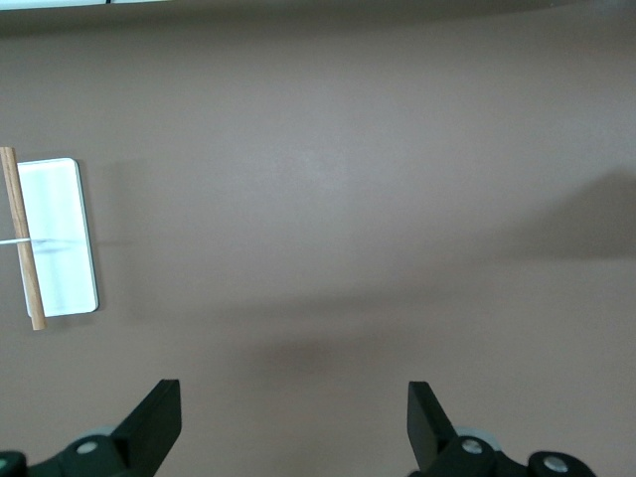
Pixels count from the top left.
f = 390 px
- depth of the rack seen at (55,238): 59.1cm
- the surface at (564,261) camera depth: 60.8cm
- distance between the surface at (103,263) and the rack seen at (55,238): 8.2cm
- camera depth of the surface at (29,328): 60.5cm
